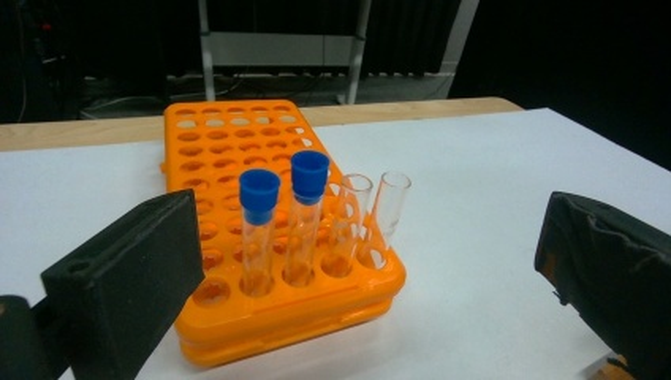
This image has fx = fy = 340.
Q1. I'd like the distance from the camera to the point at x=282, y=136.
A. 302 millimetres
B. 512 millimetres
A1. A

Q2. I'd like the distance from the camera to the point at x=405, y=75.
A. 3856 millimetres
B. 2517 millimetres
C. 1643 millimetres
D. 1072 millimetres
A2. B

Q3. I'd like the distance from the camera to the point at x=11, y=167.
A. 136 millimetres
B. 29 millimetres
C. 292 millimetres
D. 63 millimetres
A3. C

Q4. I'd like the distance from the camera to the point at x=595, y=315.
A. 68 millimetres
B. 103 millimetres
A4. A

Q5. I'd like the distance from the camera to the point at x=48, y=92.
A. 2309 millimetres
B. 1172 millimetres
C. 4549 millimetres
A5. B

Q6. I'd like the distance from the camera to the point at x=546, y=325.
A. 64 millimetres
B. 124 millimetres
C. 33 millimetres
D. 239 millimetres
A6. D

